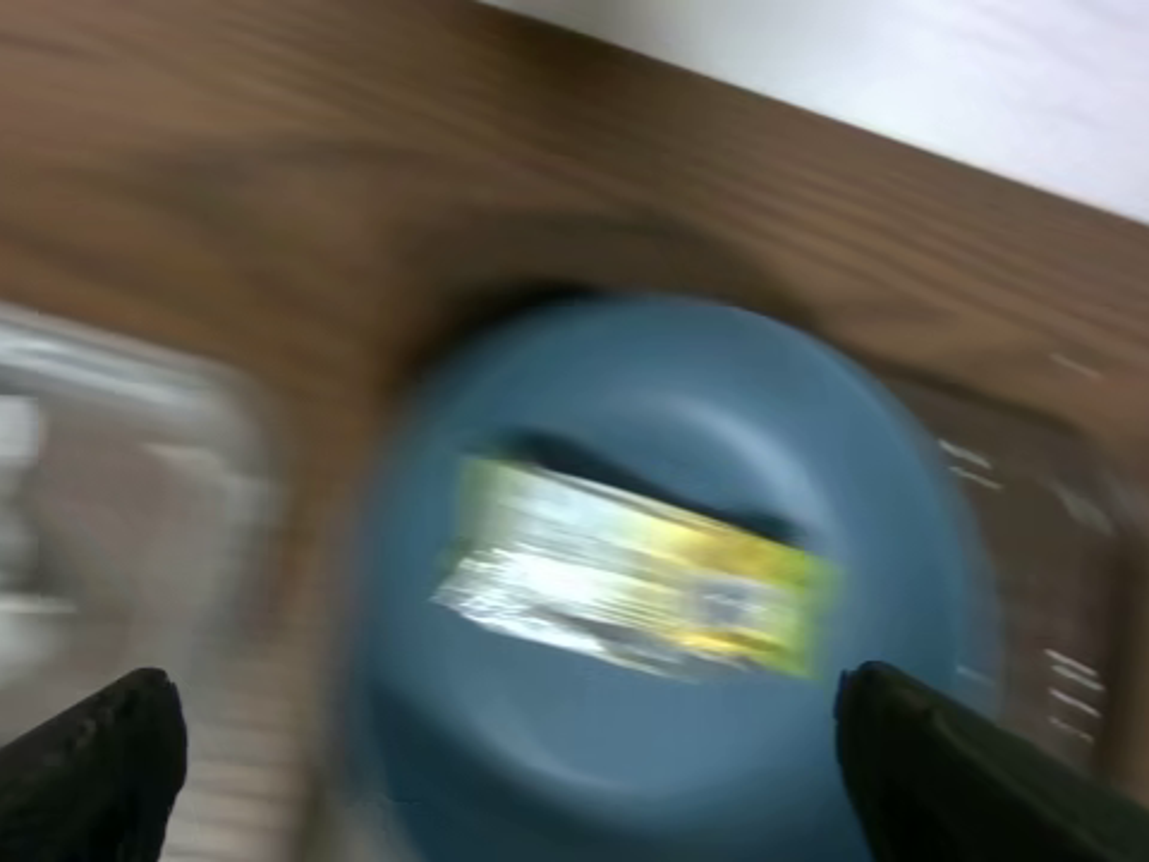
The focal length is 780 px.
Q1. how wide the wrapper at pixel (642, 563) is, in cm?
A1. ~6.1 centimetres

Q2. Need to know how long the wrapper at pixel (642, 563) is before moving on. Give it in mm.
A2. ~134 millimetres

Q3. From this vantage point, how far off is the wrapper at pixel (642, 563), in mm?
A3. ~254 millimetres

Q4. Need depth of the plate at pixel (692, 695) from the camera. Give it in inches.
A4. ~10.9 inches

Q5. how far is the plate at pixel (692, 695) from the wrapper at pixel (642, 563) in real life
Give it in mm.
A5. ~60 millimetres

